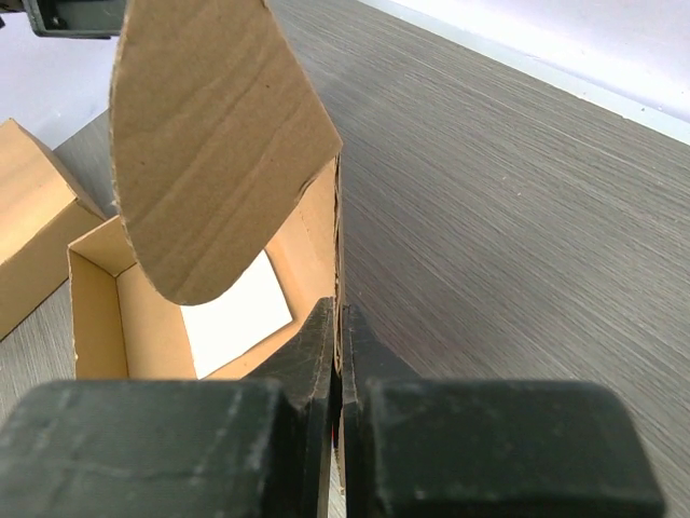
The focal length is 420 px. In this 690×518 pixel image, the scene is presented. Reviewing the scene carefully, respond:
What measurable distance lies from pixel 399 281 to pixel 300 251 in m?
0.10

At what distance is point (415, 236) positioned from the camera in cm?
35.6

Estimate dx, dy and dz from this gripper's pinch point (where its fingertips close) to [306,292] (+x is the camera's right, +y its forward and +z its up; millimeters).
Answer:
(-31, 212, -11)

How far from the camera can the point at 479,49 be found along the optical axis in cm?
45.0

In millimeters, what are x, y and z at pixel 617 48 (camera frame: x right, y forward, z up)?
(232, 359, 181)

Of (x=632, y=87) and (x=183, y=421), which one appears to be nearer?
(x=183, y=421)

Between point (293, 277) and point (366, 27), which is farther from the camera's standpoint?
point (366, 27)

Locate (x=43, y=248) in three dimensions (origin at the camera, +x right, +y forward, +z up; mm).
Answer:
(-314, 433, 10)

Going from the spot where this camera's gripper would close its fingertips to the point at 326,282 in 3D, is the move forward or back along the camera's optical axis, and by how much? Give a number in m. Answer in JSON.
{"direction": "forward", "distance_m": 0.210}

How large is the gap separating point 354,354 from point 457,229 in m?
0.27

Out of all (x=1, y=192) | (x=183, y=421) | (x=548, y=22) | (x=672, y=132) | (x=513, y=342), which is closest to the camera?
(x=183, y=421)

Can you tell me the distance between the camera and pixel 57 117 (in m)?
0.65

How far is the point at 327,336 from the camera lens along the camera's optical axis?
107 millimetres

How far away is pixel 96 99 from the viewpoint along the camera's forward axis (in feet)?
2.14

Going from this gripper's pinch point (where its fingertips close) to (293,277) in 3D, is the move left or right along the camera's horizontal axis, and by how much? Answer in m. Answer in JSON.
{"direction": "left", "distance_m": 0.044}

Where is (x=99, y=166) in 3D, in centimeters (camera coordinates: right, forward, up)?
(-32.7, 55.4, 12.1)

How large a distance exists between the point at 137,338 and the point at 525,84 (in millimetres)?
438

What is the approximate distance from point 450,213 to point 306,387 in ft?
1.00

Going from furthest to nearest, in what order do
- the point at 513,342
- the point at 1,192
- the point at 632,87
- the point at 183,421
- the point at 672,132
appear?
the point at 1,192
the point at 632,87
the point at 672,132
the point at 513,342
the point at 183,421

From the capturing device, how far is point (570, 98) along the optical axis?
37.3cm

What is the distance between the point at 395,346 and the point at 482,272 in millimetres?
88

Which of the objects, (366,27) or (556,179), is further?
(366,27)

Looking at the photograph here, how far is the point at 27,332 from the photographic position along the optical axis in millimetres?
443

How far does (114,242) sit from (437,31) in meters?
0.42

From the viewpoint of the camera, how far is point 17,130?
534mm

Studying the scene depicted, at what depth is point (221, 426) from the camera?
0.105 ft

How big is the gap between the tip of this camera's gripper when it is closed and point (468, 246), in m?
0.21
